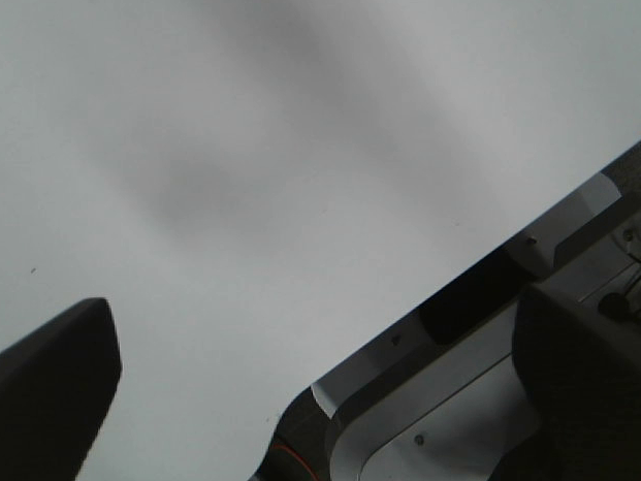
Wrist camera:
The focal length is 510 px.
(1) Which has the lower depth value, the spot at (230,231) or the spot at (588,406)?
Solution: The spot at (588,406)
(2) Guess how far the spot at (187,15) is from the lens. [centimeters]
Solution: 22.6 cm
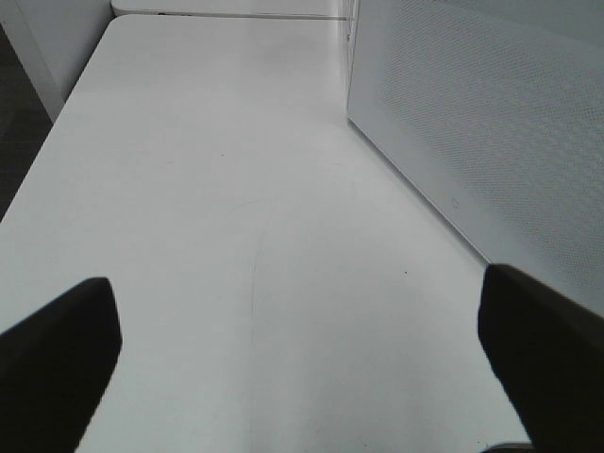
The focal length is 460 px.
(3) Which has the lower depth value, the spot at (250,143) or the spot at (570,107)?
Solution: The spot at (570,107)
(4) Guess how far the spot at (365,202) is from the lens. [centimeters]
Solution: 47.0 cm
